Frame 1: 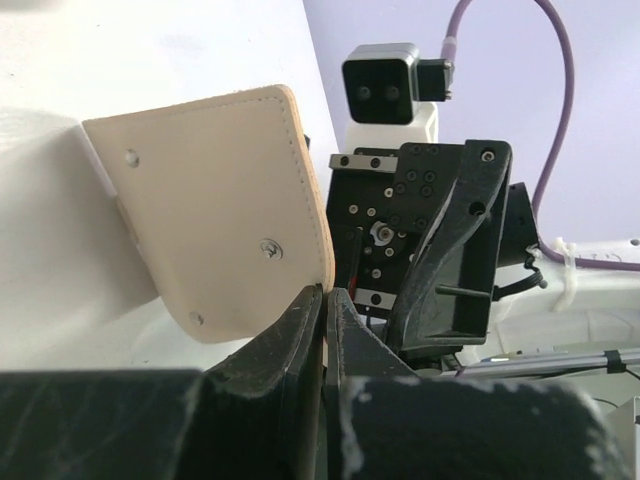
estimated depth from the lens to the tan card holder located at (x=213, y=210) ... 17 cm
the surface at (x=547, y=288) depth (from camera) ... 34 cm
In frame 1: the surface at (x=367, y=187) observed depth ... 26 cm
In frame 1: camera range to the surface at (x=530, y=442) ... 3 cm
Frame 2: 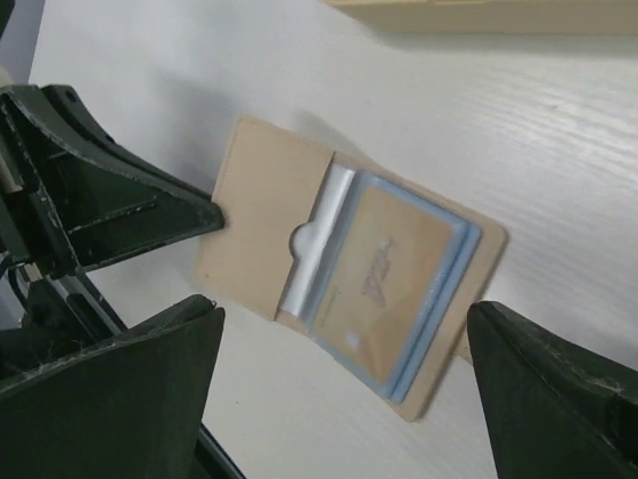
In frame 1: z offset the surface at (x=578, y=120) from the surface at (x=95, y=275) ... 44 cm
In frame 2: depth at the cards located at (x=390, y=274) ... 25 cm
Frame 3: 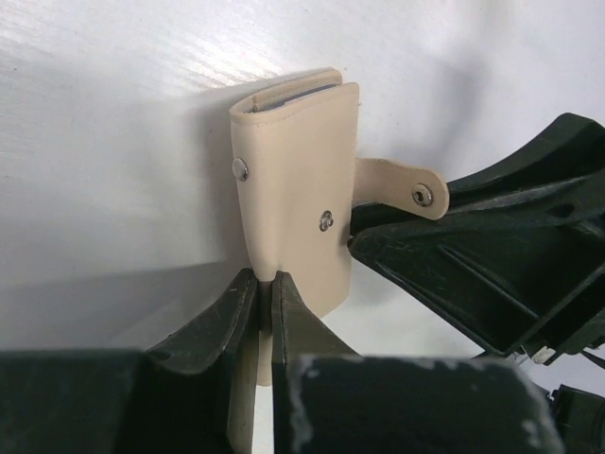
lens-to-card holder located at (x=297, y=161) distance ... 14 cm
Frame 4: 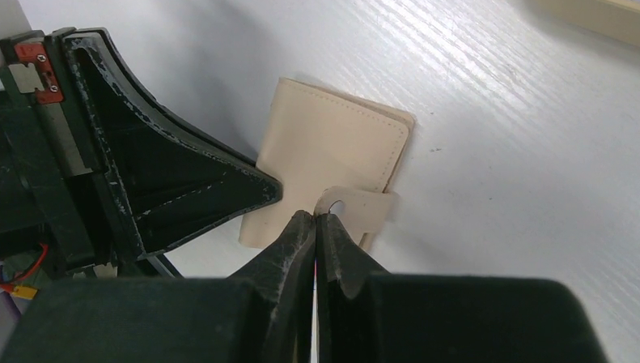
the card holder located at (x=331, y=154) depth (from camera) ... 20 cm
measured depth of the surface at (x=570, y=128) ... 16 cm
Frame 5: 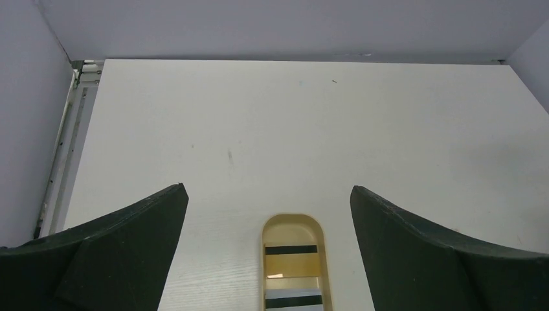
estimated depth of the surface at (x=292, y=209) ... 50 cm
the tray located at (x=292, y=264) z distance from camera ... 45 cm
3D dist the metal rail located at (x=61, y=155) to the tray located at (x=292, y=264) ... 46 cm
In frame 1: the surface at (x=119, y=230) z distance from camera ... 24 cm
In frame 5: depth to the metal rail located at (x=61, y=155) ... 51 cm
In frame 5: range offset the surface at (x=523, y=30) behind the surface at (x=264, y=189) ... 25 cm
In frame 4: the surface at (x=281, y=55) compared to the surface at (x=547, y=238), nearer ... The surface at (x=547, y=238)
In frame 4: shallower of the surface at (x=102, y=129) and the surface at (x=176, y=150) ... The surface at (x=102, y=129)
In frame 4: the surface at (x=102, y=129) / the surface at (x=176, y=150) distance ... 3 cm
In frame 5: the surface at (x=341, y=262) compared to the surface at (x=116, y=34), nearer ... The surface at (x=341, y=262)
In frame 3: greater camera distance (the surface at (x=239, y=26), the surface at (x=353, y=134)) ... The surface at (x=353, y=134)
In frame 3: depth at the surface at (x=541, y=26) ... 32 cm
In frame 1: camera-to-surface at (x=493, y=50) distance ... 65 cm
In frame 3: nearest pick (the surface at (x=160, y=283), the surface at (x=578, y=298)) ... The surface at (x=160, y=283)
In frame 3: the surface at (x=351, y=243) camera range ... 18 cm
